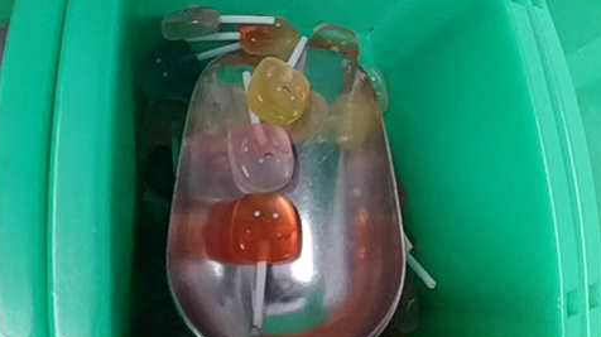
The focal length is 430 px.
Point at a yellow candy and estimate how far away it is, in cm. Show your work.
Pixel: (280, 88)
Endpoints: (250, 83), (307, 102)
Apparent span = sqrt((307 - 250)^2 + (102 - 83)^2) = 60 px
Physical span ≈ 1.7 cm
Depth = focal length * physical span / apparent span = 430 * 1.7 / 60 = 12.2 cm
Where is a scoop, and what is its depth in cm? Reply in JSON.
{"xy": [331, 297], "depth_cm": 10.2}
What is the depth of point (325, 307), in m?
0.10
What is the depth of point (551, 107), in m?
0.10
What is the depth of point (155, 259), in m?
0.13
